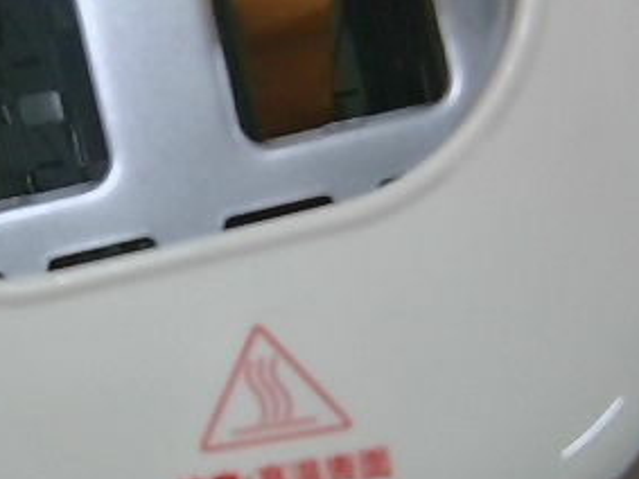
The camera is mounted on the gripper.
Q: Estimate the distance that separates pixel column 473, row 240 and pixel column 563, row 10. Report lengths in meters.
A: 0.029 m
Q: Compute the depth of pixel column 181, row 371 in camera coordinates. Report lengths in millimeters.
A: 122 mm
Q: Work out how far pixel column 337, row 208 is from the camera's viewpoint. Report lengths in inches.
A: 5.0 in
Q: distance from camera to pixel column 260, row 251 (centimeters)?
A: 12.4 cm
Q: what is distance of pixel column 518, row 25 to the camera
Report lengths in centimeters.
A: 12.7 cm
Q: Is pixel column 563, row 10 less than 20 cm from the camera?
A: yes
